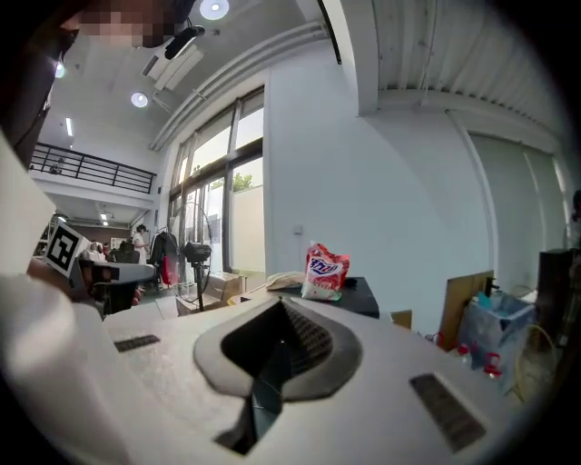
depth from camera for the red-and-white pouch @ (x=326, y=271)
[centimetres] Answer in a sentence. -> Along the camera's viewing axis, the red-and-white pouch @ (x=326, y=271) is 57.3 centimetres out.
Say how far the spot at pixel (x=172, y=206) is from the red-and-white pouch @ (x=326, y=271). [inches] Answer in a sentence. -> A straight line from the spot at pixel (x=172, y=206) to the red-and-white pouch @ (x=326, y=271) would be 172.2 inches long.
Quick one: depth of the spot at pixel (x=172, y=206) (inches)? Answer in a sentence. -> The spot at pixel (x=172, y=206) has a depth from the camera of 125.8 inches.
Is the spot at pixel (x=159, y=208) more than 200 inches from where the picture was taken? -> no
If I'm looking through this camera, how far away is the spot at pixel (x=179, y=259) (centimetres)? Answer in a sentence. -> From the viewpoint of this photo, the spot at pixel (x=179, y=259) is 270.9 centimetres away.
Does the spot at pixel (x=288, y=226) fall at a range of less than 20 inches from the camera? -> no
